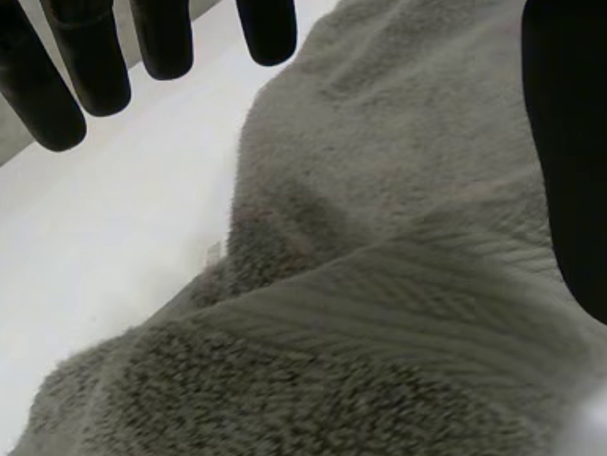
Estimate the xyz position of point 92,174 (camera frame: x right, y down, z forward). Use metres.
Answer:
(-0.154, -0.039, 0.447)

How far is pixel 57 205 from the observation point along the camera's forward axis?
1.421 ft

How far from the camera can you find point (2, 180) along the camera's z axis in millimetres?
552

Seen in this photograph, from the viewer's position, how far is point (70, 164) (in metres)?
0.490

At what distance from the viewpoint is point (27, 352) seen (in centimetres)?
29.5

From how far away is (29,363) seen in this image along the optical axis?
28.7cm

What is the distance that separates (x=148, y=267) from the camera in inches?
12.05

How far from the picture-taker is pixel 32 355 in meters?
0.291

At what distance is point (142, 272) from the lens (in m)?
0.306

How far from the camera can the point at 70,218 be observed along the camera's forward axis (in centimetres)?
40.2
